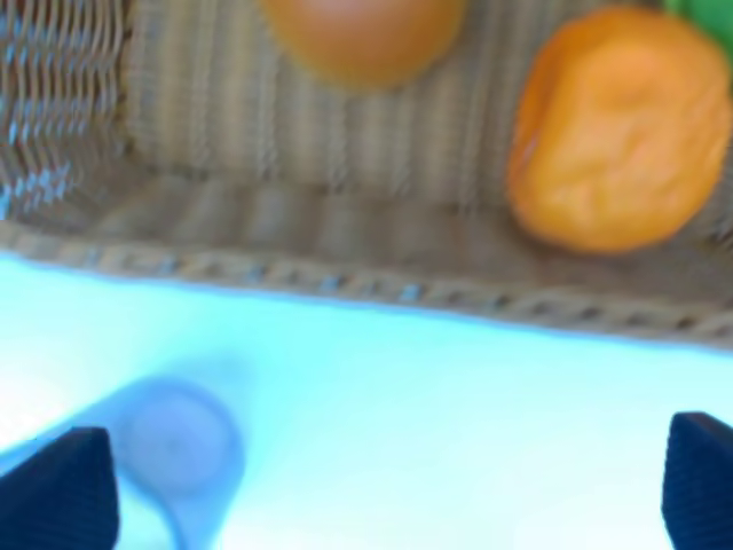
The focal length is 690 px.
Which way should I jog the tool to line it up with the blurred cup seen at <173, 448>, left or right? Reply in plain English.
To bring the tool in line with the blurred cup seen at <173, 448>, nudge it left.
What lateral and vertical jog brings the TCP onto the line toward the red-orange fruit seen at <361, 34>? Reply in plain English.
Aligning the claw with the red-orange fruit seen at <361, 34> in the gripper's frame takes 0.5 cm to the left and 6.3 cm up.
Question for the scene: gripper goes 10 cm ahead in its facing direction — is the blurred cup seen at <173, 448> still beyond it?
Yes
